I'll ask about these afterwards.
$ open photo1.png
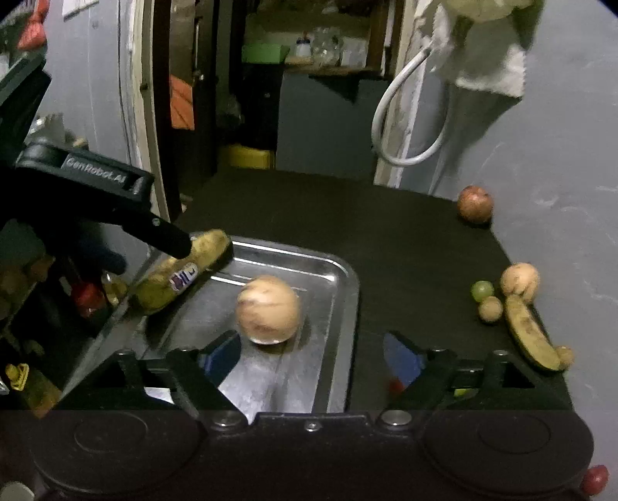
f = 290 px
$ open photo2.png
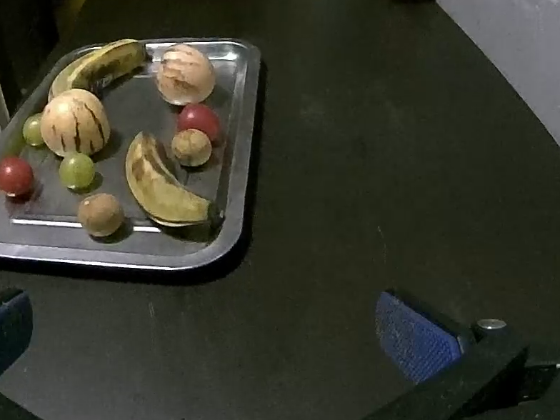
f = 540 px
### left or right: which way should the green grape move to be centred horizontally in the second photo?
right

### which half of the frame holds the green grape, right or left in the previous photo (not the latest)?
right

